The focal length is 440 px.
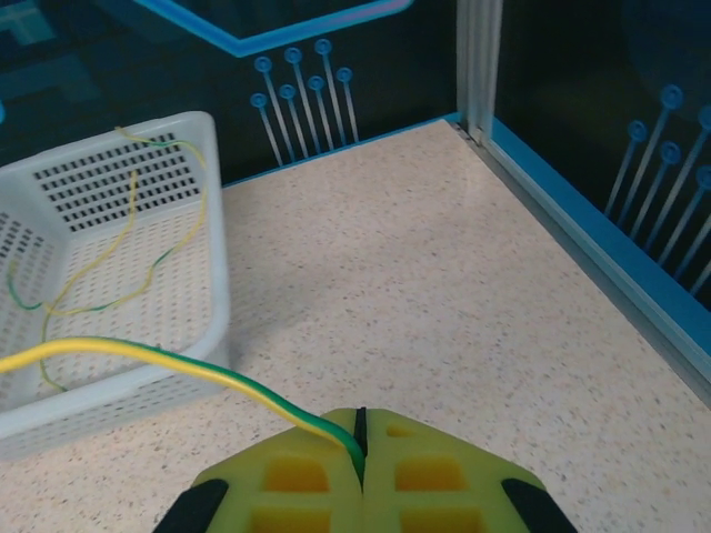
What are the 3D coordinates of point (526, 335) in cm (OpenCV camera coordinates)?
(13.8, 5.3, 35.6)

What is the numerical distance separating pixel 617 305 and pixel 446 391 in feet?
0.538

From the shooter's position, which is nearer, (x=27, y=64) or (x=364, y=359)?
(x=364, y=359)

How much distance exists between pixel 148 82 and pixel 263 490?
0.529 metres

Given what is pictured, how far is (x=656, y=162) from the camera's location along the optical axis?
1.169 ft

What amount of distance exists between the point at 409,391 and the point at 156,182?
0.389 metres

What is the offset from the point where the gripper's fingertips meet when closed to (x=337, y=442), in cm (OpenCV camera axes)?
(-0.5, -0.5, -1.9)

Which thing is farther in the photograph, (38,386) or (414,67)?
(414,67)

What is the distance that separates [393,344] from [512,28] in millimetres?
386

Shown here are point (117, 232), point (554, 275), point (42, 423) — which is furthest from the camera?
point (117, 232)

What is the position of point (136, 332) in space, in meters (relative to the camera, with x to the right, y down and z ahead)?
(-0.214, 0.060, 0.418)

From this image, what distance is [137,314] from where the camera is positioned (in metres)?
0.433

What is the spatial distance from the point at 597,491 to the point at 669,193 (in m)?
0.241

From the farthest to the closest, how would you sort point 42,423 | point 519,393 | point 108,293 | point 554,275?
point 108,293 > point 554,275 > point 519,393 > point 42,423

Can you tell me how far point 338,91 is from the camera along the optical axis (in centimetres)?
54.9

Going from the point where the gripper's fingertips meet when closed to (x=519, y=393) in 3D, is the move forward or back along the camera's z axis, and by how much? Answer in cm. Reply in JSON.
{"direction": "forward", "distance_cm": 23.2}

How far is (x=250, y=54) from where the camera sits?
1.612 feet

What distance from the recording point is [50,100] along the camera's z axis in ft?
1.526

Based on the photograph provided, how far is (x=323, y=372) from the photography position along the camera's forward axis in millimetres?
364

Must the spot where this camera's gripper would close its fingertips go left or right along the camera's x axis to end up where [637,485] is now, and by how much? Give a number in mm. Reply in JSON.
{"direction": "right", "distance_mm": 176}

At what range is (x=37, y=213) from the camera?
0.497 metres

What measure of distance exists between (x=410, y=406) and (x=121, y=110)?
17.77 inches

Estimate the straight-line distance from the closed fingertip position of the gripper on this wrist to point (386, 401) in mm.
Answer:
255

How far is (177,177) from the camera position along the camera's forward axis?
51.9cm

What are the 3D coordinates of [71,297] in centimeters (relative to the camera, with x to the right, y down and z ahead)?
(-30.9, 2.8, 46.7)

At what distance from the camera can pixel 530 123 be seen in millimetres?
516

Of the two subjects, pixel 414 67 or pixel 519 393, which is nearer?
pixel 519 393
